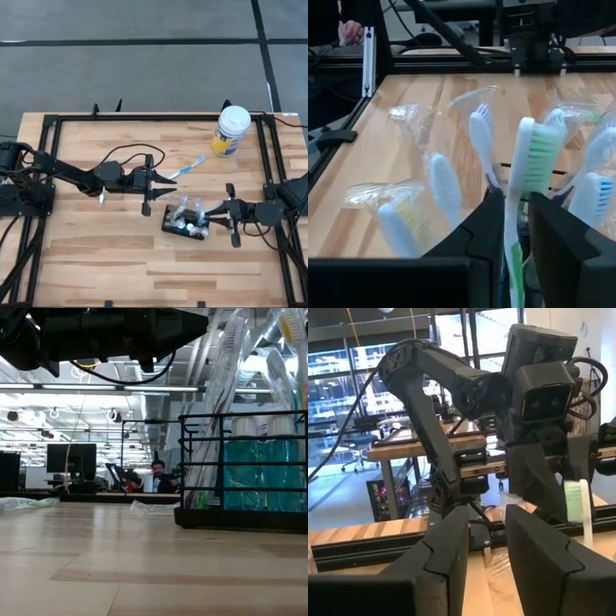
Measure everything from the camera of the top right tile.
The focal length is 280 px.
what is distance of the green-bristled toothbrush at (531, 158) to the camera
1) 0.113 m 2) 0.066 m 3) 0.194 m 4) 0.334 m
1)
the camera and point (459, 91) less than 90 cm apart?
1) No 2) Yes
2)
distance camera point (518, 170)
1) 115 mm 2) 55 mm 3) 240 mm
1)
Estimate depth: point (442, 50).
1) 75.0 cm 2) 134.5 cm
1)
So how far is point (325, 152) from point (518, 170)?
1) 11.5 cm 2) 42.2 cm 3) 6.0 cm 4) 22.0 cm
2)
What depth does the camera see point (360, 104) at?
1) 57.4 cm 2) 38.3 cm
1)
